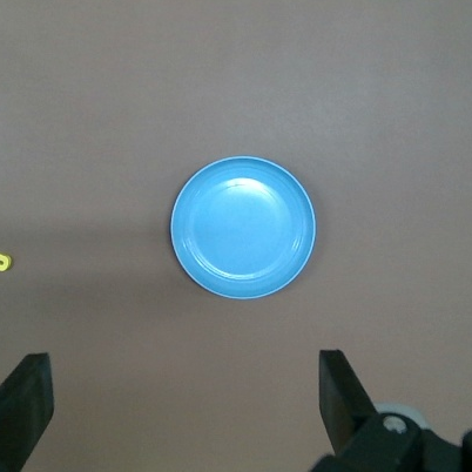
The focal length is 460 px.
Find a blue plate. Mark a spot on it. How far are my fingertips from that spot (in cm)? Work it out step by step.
Where the fingertips would meet: pixel (186, 357), depth ≈ 16.4 cm
Blue plate: pixel (243, 218), depth ≈ 63.9 cm
Ahead = object depth - fingertip depth = 63.9 - 16.4 = 47.5 cm
Right of the fingertips ≈ 4.9 cm
Down from the fingertips ≈ -2.2 cm
Distance = √(ahead² + right² + down²) = √(47.5² + 4.9² + (-2.2)²) = 47.8 cm
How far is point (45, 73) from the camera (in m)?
0.638
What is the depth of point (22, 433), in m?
0.126
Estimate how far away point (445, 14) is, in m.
0.617
